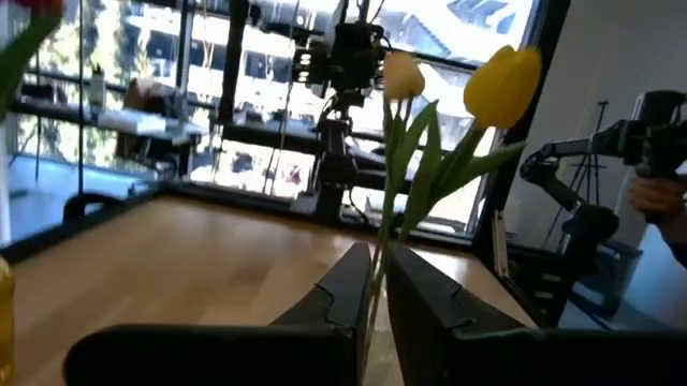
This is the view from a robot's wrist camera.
point (239,220) camera distance = 0.7 m
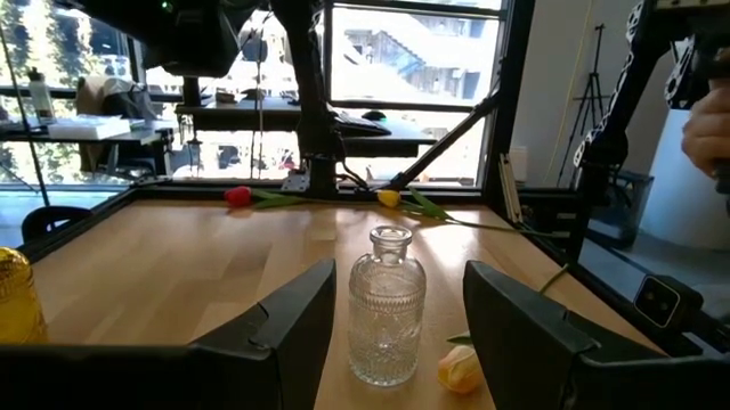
point (315,156) camera distance = 0.8 m
